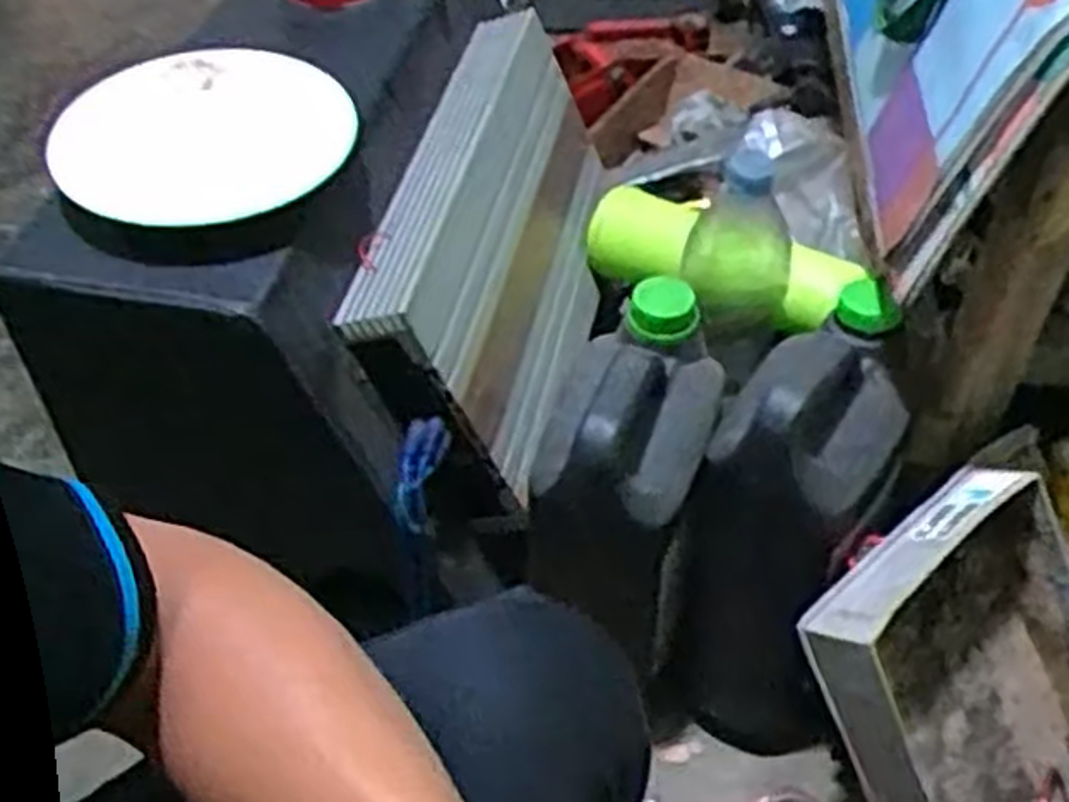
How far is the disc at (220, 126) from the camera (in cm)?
79.8
